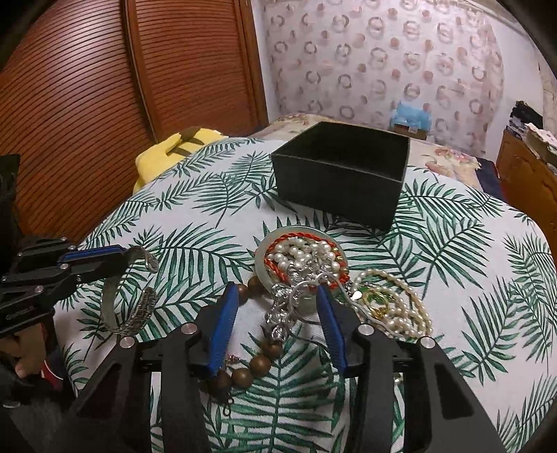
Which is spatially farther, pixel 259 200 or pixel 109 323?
pixel 259 200

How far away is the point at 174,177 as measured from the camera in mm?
338

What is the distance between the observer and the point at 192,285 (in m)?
0.174

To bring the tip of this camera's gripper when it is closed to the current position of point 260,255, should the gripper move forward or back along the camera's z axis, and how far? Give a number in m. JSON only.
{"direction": "forward", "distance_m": 0.032}

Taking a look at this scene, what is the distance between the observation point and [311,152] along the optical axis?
269 mm

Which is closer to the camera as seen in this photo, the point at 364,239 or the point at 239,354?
the point at 239,354

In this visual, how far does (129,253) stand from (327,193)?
0.175 meters

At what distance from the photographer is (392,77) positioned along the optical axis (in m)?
1.306

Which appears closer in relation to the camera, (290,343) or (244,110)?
(290,343)

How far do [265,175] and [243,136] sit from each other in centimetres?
110.4

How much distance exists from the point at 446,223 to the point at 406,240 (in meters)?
0.065

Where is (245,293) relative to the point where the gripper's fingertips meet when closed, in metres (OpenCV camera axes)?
(-0.025, 0.007, 0.025)

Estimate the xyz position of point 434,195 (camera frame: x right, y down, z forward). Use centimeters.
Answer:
(20.0, -5.1, 21.6)

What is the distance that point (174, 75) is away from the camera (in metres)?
0.677

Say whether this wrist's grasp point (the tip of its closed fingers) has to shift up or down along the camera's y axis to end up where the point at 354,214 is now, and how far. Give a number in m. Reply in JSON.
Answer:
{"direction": "up", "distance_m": 0.056}

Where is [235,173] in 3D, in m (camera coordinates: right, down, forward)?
(-0.062, -0.092, 0.306)

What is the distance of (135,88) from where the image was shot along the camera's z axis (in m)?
0.577

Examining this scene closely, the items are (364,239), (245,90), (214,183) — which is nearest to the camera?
(364,239)

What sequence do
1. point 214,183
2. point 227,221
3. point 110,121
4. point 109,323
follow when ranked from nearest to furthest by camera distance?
point 109,323
point 227,221
point 214,183
point 110,121

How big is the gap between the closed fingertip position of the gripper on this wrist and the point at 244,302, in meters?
0.040

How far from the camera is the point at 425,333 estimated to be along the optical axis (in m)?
0.113

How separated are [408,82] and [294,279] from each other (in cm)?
210.4

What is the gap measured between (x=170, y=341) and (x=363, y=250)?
0.162 metres

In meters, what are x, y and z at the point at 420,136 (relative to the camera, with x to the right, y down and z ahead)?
(1.193, -0.820, 1.356)

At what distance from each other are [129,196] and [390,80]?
2115mm

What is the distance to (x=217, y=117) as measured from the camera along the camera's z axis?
1.007m

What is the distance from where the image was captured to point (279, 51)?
157.5 cm
